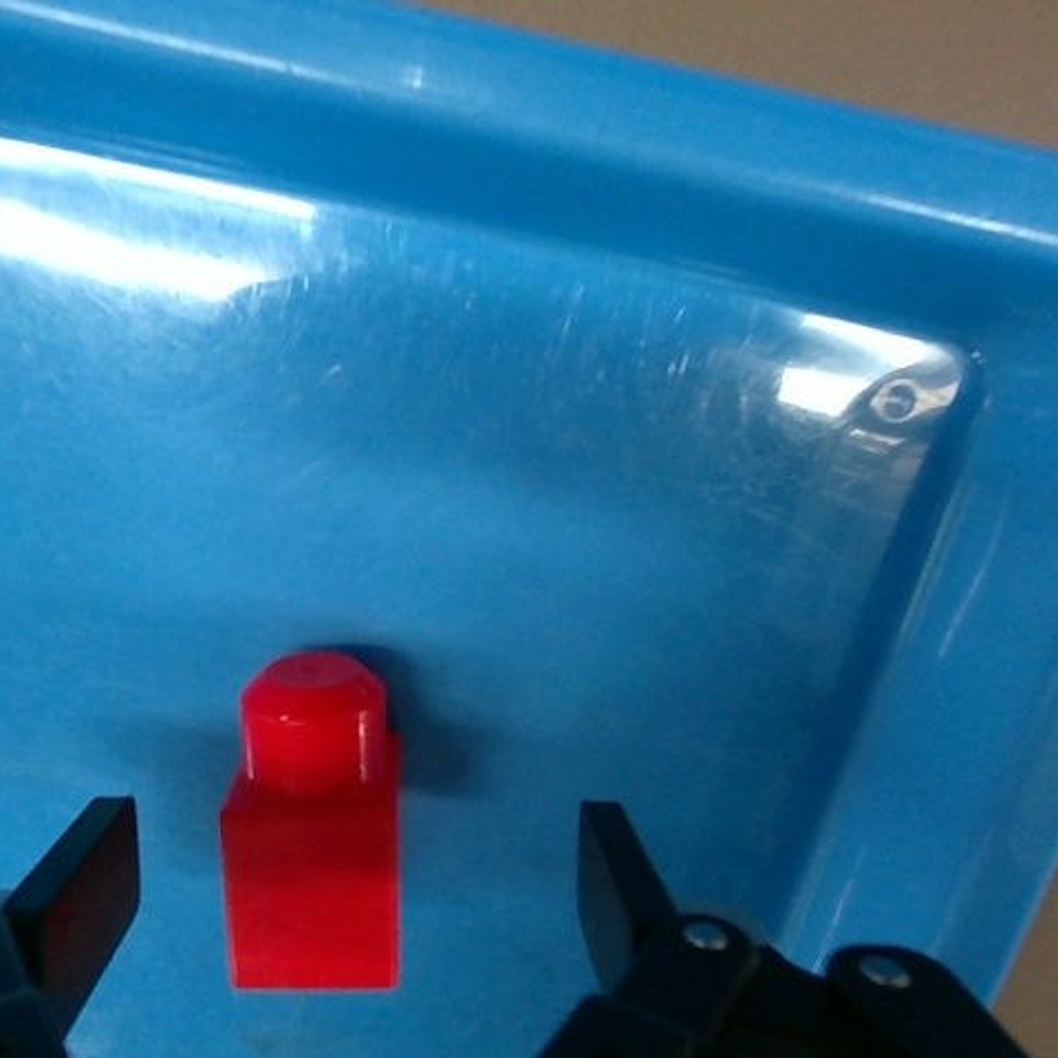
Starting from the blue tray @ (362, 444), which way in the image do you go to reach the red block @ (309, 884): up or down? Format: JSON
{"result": "down"}
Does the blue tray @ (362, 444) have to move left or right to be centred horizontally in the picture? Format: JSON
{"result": "right"}
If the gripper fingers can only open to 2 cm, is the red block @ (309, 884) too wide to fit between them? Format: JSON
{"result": true}
